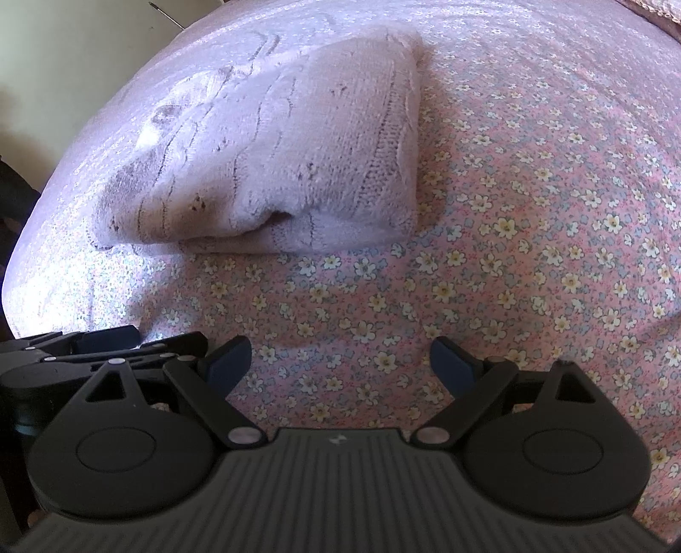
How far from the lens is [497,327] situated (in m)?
0.145

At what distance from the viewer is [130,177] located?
0.197 meters

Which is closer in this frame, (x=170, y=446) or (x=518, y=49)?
(x=170, y=446)

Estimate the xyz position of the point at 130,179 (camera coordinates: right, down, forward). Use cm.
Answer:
(-16.1, -7.0, 19.6)

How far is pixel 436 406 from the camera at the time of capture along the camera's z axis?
0.465 ft

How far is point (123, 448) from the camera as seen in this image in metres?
0.044

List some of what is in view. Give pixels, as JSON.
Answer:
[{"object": "pale wall", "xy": [64, 55]}]

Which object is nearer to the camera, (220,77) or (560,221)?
(560,221)

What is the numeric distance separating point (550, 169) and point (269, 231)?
186 mm

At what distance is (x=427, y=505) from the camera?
0.039 m

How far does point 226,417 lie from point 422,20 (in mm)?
495

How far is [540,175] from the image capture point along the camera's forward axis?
0.171 m

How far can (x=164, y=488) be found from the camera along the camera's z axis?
0.125ft

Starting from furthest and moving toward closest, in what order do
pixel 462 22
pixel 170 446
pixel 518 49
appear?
pixel 462 22
pixel 518 49
pixel 170 446

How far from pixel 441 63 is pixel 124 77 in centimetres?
251.0

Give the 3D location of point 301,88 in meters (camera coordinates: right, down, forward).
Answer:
(-0.024, -0.109, 0.166)

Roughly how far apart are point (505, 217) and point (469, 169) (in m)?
0.042

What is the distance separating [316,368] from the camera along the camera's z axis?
6.56 inches
